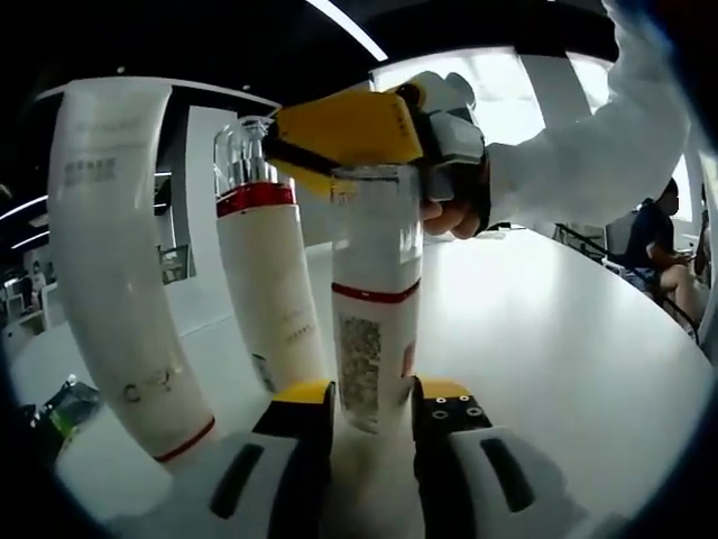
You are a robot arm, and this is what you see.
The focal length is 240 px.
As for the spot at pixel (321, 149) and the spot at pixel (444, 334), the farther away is the spot at pixel (444, 334).
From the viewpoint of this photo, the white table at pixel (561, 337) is 14.1 cm away.
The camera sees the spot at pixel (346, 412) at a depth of 9.4 cm.
